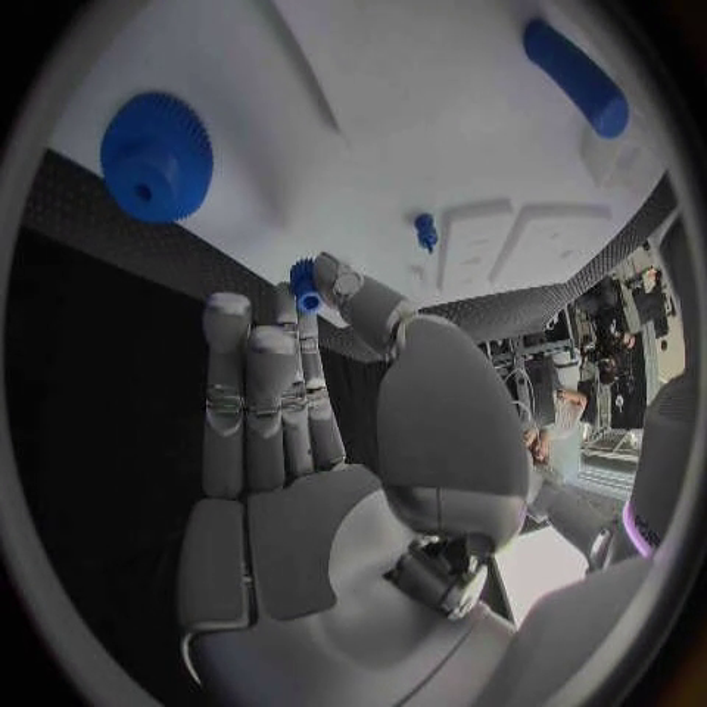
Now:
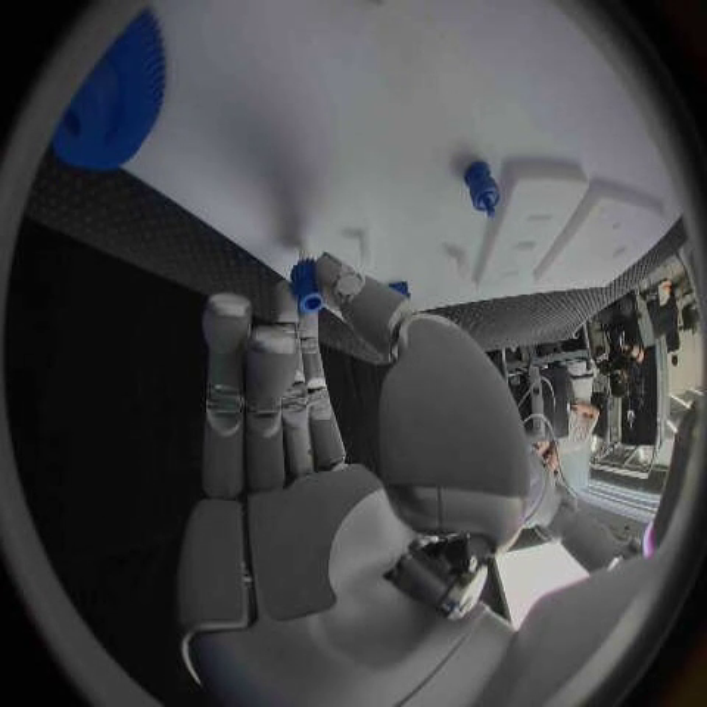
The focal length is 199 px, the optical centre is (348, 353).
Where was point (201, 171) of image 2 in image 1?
[233, 226]
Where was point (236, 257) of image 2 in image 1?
[251, 279]
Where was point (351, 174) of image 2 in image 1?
[336, 229]
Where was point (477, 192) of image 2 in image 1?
[422, 236]
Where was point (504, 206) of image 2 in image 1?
[446, 238]
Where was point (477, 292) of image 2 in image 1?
[443, 295]
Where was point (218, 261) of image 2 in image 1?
[236, 282]
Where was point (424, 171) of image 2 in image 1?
[385, 224]
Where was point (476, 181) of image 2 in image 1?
[421, 229]
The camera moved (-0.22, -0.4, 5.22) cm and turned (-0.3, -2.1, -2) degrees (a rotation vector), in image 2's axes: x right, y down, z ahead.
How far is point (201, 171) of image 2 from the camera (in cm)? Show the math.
Same point in image 1: (233, 226)
Lens distortion: too large to triangulate
Depth ≈ 6.4 cm
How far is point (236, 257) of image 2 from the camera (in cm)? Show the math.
Same point in image 1: (251, 279)
Lens distortion: too large to triangulate
Depth ≈ 13.2 cm
